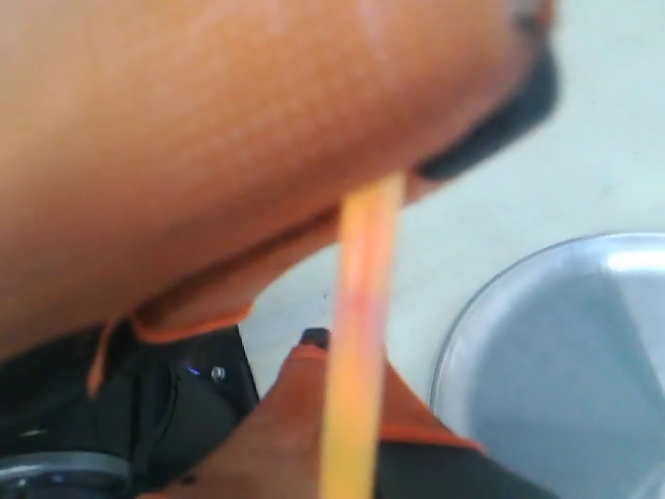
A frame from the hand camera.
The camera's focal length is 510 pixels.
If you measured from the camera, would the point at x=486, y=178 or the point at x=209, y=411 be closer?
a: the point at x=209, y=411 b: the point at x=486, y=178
a
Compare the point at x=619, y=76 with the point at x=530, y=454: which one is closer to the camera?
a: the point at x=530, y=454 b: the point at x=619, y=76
a
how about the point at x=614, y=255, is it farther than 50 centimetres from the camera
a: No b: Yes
a
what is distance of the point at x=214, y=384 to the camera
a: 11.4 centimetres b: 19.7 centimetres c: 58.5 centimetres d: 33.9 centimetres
d
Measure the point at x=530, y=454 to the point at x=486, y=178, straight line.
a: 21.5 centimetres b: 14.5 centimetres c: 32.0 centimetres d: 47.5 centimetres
a
